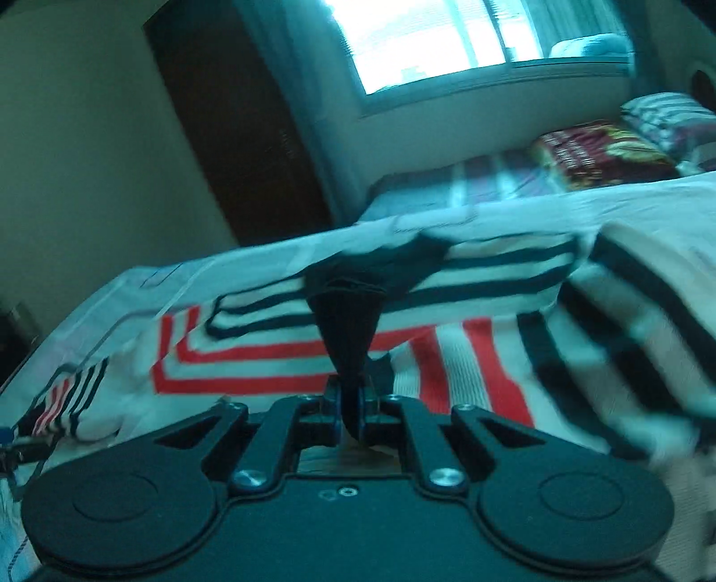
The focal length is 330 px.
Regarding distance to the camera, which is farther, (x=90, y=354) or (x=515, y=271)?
(x=90, y=354)

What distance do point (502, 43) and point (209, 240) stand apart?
2.237m

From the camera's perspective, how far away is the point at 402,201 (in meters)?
1.312

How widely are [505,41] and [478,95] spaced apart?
0.379 meters

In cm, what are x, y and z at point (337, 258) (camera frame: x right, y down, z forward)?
(-1.9, -5.6, 38.1)

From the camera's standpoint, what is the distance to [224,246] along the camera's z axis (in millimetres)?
2275

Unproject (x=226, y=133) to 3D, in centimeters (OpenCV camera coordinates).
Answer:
(-83.9, -113.4, 185.0)

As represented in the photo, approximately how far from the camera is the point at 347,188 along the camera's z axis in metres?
1.716

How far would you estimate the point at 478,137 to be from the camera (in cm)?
150.3

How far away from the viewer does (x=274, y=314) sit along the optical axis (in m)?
0.331

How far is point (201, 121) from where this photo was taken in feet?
6.007

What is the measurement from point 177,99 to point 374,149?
4.815 ft

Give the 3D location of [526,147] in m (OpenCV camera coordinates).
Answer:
(0.902, -0.838, 1.430)

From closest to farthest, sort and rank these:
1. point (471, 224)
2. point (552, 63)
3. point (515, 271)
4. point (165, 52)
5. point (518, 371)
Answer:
1. point (518, 371)
2. point (515, 271)
3. point (471, 224)
4. point (552, 63)
5. point (165, 52)

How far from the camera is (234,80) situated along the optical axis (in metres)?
1.600

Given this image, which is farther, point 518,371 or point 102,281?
point 102,281

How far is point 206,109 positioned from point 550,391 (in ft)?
7.756

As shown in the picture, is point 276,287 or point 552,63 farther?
point 552,63

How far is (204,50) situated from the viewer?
1473 mm

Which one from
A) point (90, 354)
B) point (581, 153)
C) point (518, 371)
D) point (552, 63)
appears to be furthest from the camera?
point (552, 63)

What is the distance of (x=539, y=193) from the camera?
1003 mm

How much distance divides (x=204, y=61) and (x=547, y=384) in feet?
7.767

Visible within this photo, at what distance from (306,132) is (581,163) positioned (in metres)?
1.395
